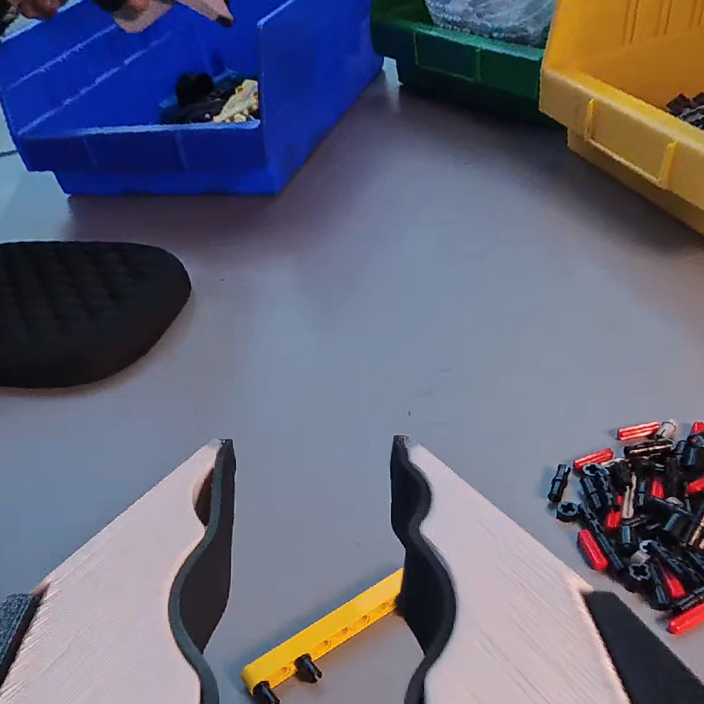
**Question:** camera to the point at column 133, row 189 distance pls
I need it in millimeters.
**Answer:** Along the camera's viewing axis, the point at column 133, row 189 is 553 mm out.

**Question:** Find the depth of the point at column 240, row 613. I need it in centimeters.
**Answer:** From the lens, the point at column 240, row 613 is about 23.0 cm away.

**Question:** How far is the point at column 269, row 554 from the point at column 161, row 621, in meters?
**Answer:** The point at column 161, row 621 lies at a distance from the point at column 269, row 554 of about 0.176 m.

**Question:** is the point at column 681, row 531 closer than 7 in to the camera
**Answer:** No

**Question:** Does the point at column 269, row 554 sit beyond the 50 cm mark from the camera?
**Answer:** No

